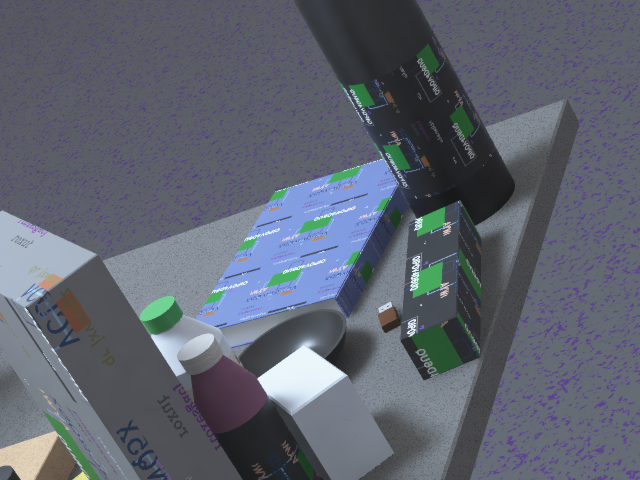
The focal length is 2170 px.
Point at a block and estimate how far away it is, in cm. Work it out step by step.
Position in the image: (326, 416)
Edges: (294, 435), (358, 395)
Size in pixels = √((358 - 294)² + (435 - 395)²) = 75 px
True size ≈ 5.6 cm
Depth = focal length · true size / size in pixels = 2170 · 5.6 / 75 = 162.0 cm
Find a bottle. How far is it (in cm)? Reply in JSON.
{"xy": [242, 415], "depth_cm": 151.8}
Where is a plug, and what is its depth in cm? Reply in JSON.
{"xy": [388, 317], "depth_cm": 173.2}
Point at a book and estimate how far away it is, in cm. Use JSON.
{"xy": [307, 252], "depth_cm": 187.9}
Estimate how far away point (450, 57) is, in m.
4.417
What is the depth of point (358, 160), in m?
4.200
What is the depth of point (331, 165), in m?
4.247
